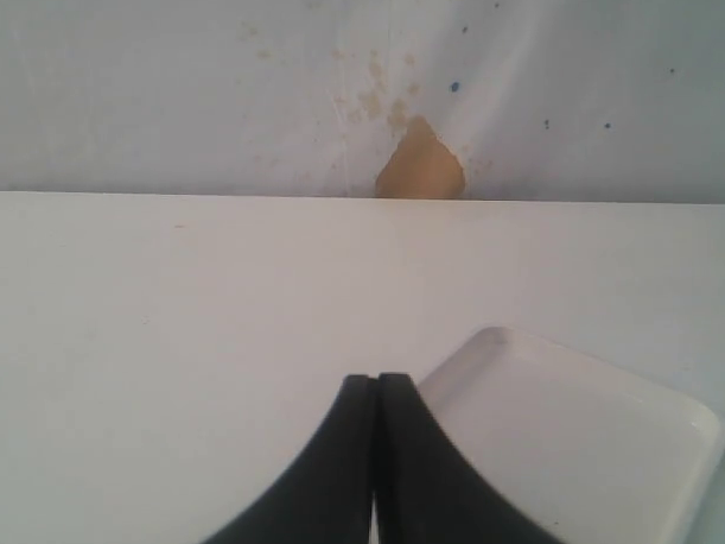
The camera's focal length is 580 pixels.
The distance separating the point at (139, 194) and the tray at pixel (584, 449) is roughly 61.1 cm.
The distance separating the point at (286, 204) and the point at (77, 443) is roughly 39.8 cm.
The distance separating the point at (457, 277) and the point at (279, 33) is roughly 33.1 cm.
The distance separating the point at (355, 121) and the point at (554, 144) is roughly 24.4 cm.
